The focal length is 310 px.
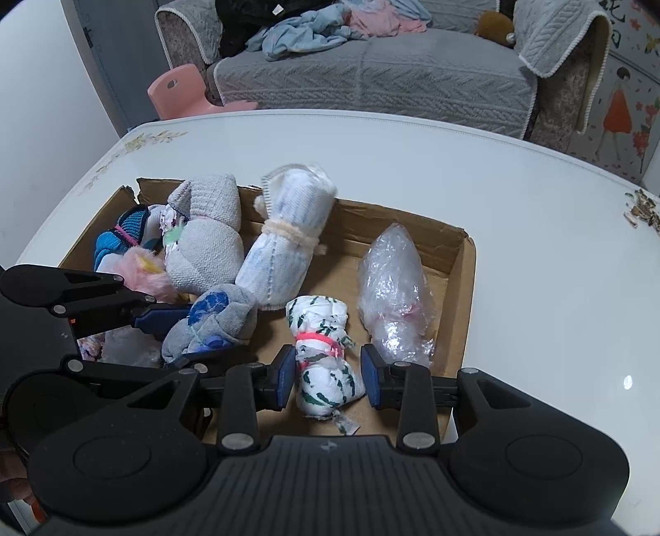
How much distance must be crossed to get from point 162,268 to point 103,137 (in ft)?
4.424

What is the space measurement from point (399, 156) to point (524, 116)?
0.781m

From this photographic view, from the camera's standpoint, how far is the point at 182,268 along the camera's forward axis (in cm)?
17.7

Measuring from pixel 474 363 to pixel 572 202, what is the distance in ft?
0.722

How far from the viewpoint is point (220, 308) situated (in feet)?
0.548

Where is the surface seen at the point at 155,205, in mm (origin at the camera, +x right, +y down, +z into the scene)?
(-163, -72, 248)

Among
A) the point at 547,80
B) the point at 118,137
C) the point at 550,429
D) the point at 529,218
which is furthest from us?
the point at 118,137

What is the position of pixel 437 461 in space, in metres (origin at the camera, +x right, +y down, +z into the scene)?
(0.022, 0.036, 0.051)

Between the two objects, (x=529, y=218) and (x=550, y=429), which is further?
(x=529, y=218)

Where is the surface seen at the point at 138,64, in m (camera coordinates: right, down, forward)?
(-1.203, -1.375, 1.271)

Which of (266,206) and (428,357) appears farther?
(266,206)

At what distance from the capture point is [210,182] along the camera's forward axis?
0.204 meters

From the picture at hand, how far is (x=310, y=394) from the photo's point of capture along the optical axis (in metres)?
0.150

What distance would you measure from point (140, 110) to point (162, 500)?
7.786 feet

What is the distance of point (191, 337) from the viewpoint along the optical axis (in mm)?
165

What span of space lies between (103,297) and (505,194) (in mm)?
330

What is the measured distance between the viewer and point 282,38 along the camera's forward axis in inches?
31.66

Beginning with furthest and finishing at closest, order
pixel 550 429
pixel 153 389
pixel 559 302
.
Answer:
pixel 559 302 > pixel 153 389 > pixel 550 429

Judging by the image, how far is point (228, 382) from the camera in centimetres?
8.4

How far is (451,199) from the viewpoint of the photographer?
253 millimetres

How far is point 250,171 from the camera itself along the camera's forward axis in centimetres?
31.1

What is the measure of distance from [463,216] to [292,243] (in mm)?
154

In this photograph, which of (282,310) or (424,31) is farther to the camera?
(424,31)
